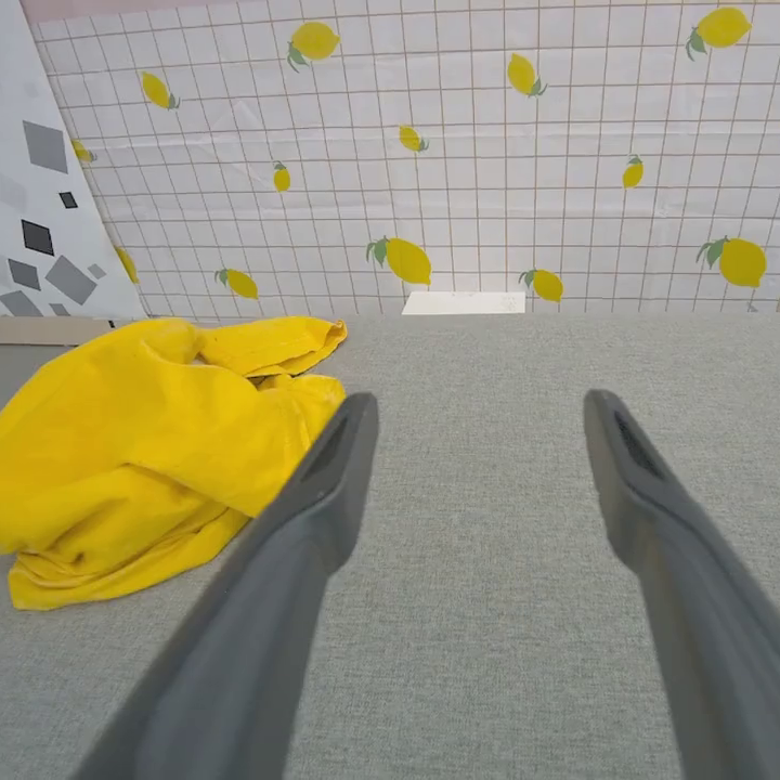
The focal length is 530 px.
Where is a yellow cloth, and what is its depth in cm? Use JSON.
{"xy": [139, 451], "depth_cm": 23.4}
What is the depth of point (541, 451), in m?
0.307
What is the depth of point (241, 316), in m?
1.073
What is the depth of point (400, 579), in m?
0.247
